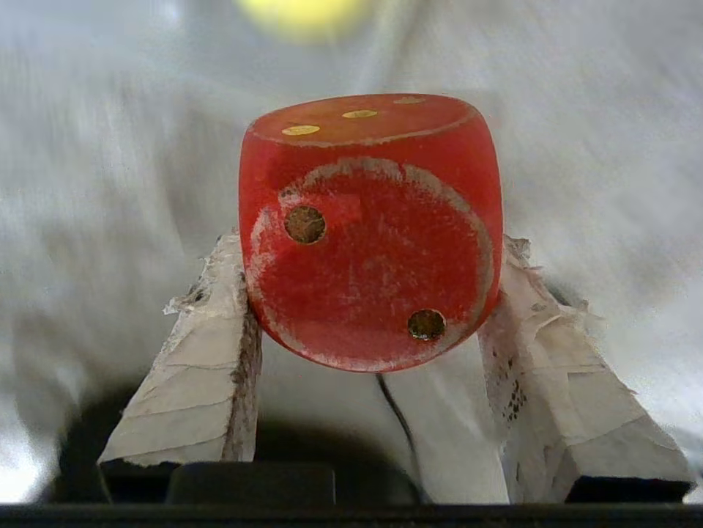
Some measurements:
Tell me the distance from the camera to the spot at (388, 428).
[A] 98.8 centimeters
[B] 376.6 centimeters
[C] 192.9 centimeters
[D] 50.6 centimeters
[D]
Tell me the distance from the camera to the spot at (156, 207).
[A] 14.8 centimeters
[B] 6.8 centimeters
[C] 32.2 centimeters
[C]
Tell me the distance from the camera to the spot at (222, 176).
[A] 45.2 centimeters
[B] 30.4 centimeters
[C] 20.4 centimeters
[B]
